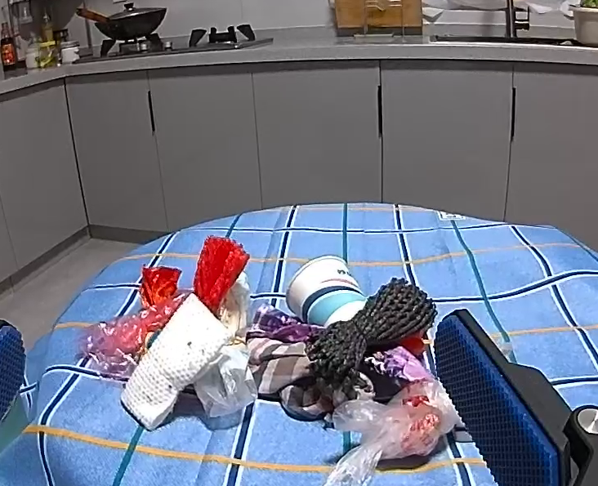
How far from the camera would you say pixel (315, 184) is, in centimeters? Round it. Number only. 172
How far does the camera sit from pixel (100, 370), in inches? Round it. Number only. 17
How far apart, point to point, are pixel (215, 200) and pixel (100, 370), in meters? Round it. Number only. 1.46
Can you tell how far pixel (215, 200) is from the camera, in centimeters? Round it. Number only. 185
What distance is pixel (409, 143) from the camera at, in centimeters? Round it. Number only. 157
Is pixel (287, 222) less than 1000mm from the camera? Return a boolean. True
